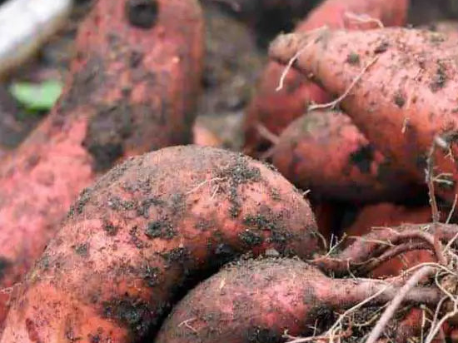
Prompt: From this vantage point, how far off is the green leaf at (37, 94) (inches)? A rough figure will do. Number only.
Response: 41

